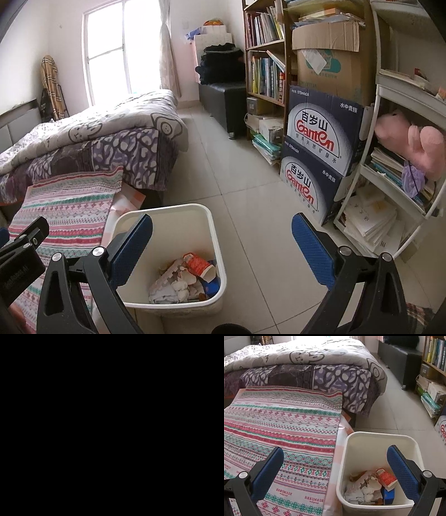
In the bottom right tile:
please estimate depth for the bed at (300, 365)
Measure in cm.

60.7 cm.

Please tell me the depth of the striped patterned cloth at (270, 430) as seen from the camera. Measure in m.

0.393 m.

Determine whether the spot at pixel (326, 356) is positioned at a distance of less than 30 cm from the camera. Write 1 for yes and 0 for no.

0

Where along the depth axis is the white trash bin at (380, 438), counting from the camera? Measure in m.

0.376 m.

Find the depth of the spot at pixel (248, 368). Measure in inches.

27.4 in.

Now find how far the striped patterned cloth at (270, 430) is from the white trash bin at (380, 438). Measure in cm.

35.0 cm.

